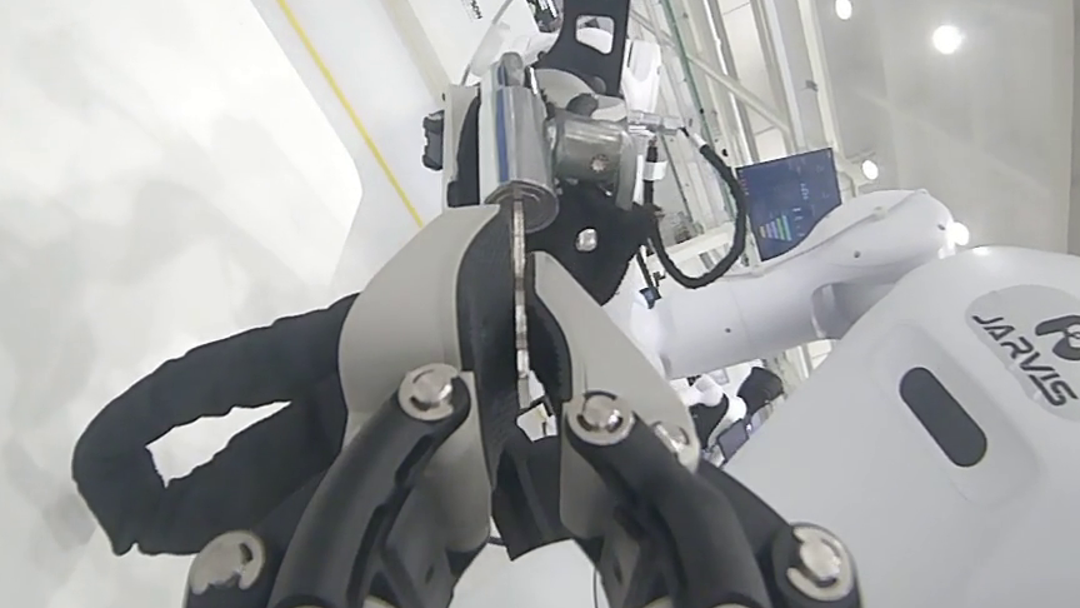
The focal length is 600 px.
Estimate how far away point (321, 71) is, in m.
2.795
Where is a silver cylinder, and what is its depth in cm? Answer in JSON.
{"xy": [515, 160], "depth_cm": 15.2}
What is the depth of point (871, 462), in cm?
34.6
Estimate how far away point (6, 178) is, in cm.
28.7
